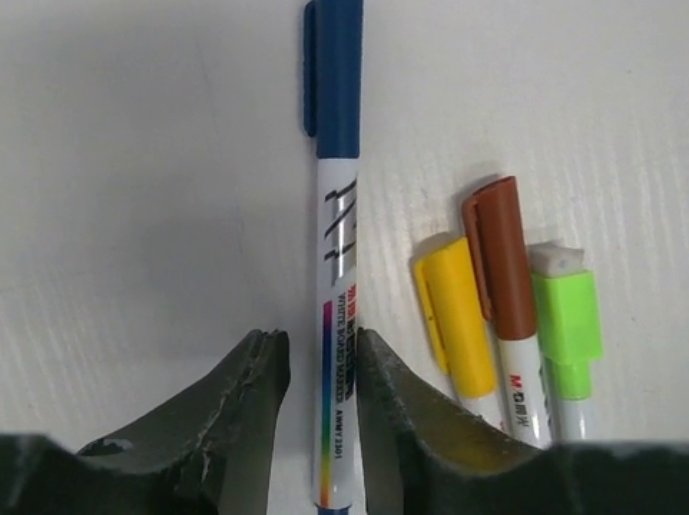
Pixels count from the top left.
1. how far in front of the tool tip is the blue pen cap at (334,16), along the approach
Options: 10.2 centimeters | 4.7 centimeters | 48.3 centimeters | 22.2 centimeters
4.7 centimeters
2. how far in front of the tool tip is the yellow cap at (446,281), along the approach
Report lengths in centimeters.
0.7 centimeters
3. how far in front of the tool tip is the brown cap at (493,209), along the approach
Report lengths in centimeters.
1.9 centimeters
4. How far left/right must the TCP travel to sit in line with the light green cap at (566,299)?
Options: 6.3 centimeters left | 6.3 centimeters right
6.3 centimeters right
